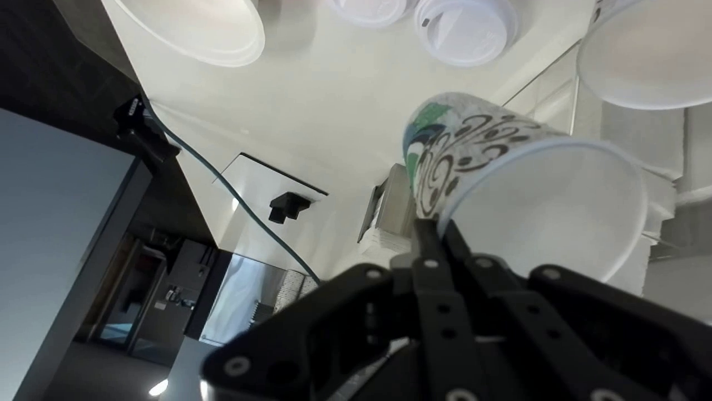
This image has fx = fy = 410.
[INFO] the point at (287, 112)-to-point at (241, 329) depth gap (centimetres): 153
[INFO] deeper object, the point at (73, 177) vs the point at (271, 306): point at (73, 177)
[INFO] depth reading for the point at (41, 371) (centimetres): 337
